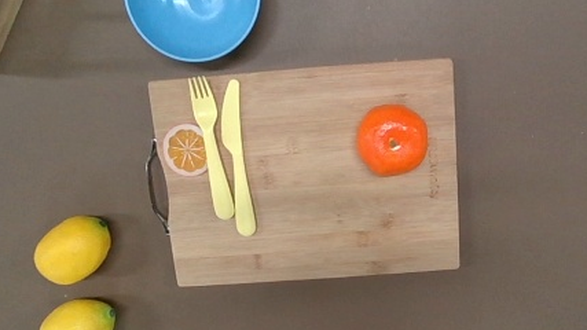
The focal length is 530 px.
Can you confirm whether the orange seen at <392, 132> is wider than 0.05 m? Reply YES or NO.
YES
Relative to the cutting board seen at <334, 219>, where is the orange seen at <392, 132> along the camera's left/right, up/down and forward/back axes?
Right by 0.059 m, up by 0.092 m and back by 0.075 m
